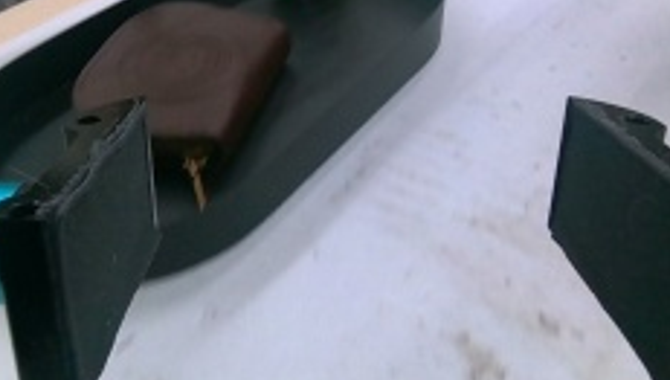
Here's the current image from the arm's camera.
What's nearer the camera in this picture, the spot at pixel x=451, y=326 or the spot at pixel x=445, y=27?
the spot at pixel x=451, y=326
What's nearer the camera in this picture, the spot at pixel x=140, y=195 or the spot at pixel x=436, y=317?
the spot at pixel x=140, y=195
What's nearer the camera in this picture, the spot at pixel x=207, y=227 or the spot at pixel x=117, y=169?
the spot at pixel x=117, y=169
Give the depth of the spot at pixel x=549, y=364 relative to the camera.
around 8.8 in
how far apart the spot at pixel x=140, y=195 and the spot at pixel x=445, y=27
around 12.2 in
